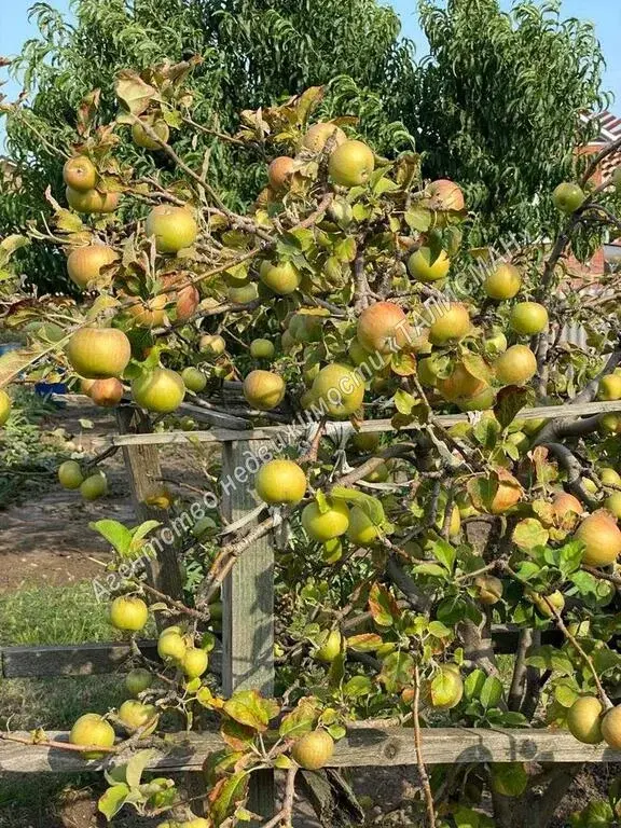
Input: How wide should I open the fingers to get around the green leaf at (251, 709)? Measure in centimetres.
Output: About 4.3cm.
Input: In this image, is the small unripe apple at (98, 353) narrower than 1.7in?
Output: No.
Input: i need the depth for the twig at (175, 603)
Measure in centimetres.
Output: Roughly 156.8cm.
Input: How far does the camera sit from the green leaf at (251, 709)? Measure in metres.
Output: About 1.489m.
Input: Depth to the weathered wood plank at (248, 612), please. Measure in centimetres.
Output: The weathered wood plank at (248, 612) sits about 167.4cm away.
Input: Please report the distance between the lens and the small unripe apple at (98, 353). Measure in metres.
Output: The small unripe apple at (98, 353) sits about 1.286m away.
